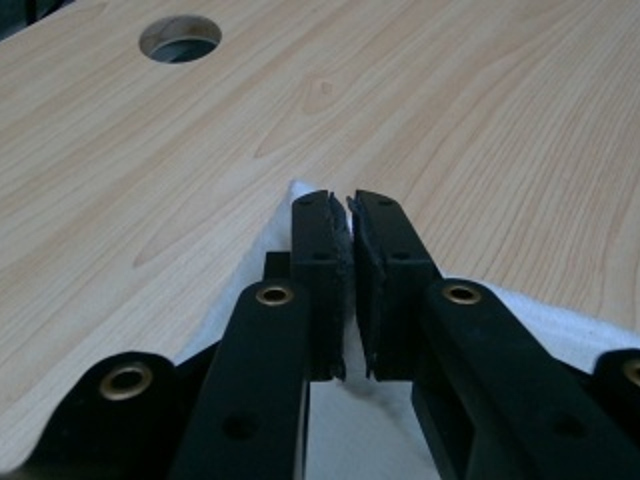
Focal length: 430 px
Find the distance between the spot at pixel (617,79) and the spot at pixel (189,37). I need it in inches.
Roughly 10.2 in in a straight line.
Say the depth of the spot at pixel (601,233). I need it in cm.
Its depth is about 19.4 cm.
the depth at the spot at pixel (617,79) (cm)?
It's 25.3 cm away.
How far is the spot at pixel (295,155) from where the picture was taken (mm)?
It's 213 mm away.
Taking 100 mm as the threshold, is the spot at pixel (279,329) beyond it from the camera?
No
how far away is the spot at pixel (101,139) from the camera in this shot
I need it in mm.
The depth is 214 mm.
